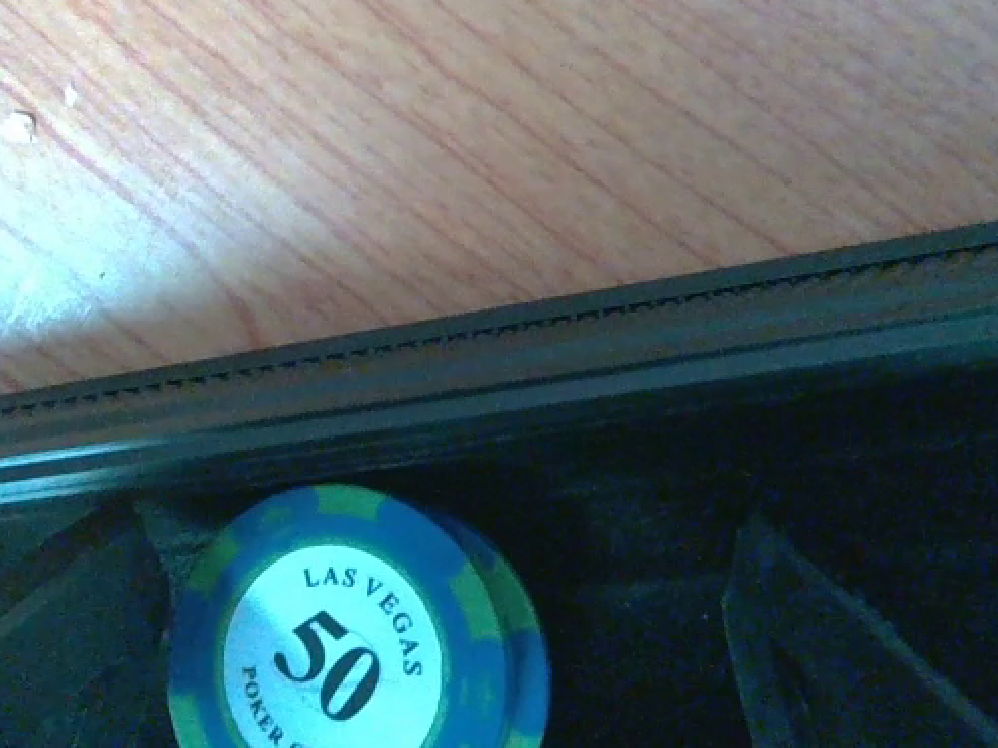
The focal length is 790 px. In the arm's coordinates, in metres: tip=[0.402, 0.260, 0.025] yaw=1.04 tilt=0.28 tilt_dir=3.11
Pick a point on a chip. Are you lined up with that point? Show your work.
Chip: pixel (335, 626)
Where the gripper would land: (441, 542)
Gap right in the picture: about -0.008 m
Gap up in the picture: about -0.001 m
Picture right, in the arm's axes = (cos(yaw), sin(yaw)) = (cos(1.04), sin(1.04)) = (0.506, 0.862)
Picture up, in the arm's axes = (-sin(yaw), cos(yaw)) = (-0.862, 0.506)
Move = gap right * picture right + gap up * picture up = -0.008 * (0.506, 0.862) + (-0.001) * (-0.862, 0.506) = (-0.003, -0.007) m
New position = tip + move = (0.402, 0.260) + (-0.003, -0.007) = (0.399, 0.253) m
Length of the move = sqrt((-0.003)^2 + (-0.007)^2) = 0.008 m
Lined up (within 0.02 m)? 0.008 < 0.02, so yes
